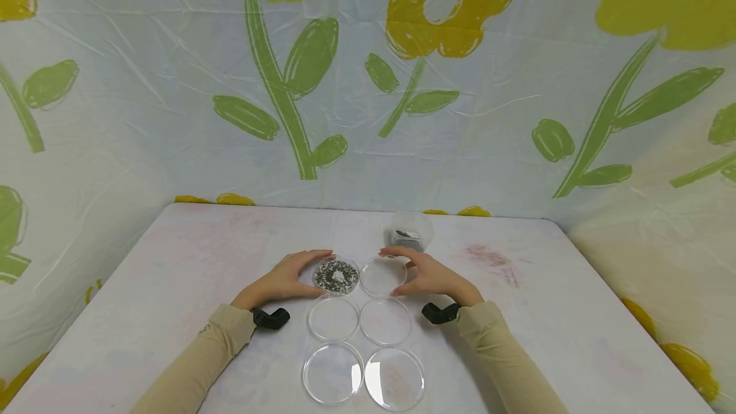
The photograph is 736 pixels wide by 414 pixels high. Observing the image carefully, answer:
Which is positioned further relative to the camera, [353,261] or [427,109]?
[353,261]

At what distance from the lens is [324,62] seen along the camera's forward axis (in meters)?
0.438

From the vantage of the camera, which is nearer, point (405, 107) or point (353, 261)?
point (405, 107)

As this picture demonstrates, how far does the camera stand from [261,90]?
0.468 m

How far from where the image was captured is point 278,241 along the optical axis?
0.602 meters

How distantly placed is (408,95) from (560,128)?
1.052 feet

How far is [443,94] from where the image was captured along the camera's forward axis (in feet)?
1.573

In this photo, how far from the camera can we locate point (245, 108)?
0.486 metres

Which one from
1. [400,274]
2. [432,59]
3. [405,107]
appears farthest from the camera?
[400,274]

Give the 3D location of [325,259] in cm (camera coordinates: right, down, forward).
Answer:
(-6.9, 12.2, 56.2)

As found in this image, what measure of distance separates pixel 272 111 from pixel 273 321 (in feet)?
1.318

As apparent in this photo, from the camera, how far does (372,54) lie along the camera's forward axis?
42.7 centimetres

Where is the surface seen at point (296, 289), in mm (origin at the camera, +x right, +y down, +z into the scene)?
(-110, 160, 472)

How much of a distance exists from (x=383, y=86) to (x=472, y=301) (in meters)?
0.417

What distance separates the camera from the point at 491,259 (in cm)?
60.8

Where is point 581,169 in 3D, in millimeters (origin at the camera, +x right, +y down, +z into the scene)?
(494, -89, 597)

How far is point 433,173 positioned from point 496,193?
194 millimetres

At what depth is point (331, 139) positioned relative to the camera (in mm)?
539

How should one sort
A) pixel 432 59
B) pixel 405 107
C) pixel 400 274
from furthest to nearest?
1. pixel 400 274
2. pixel 405 107
3. pixel 432 59

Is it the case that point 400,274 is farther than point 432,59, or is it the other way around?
point 400,274

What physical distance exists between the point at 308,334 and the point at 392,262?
22.5 cm

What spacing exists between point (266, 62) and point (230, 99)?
95 mm

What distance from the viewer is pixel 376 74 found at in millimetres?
447
